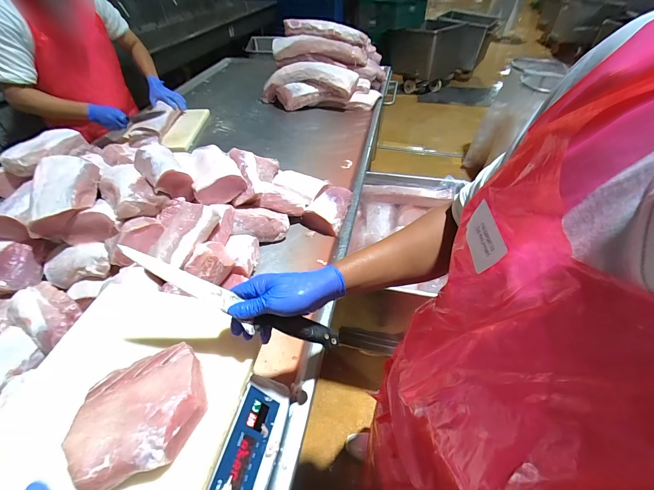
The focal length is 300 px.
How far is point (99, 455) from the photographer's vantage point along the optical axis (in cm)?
31.5

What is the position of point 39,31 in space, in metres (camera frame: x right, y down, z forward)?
(-0.947, -0.704, 0.993)

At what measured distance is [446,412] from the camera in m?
0.19

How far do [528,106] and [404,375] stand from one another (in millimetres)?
2400

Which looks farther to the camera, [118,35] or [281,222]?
[118,35]

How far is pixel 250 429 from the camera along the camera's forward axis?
1.511 ft

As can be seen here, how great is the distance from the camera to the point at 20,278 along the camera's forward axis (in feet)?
2.19

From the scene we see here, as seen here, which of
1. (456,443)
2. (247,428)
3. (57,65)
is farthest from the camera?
(57,65)

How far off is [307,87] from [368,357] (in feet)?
4.34

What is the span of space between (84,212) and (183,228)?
8.96 inches

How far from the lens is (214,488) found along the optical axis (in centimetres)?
39.7

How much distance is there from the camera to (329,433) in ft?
4.12

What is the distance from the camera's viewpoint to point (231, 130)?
4.594ft

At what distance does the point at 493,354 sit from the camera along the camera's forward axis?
7.20 inches

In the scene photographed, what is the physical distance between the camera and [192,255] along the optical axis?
631 mm

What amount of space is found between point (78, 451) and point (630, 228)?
0.50 m

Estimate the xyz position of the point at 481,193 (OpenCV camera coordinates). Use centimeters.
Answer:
(12.4, -4.1, 24.0)

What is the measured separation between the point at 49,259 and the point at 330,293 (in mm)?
744

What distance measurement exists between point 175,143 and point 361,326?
109.3 centimetres

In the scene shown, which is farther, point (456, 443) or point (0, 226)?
point (0, 226)

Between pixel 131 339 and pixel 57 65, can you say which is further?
pixel 57 65

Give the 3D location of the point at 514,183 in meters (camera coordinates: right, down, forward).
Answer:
(0.128, -0.042, 0.205)

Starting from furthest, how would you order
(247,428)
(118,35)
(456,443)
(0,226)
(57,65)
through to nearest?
(118,35)
(57,65)
(0,226)
(247,428)
(456,443)
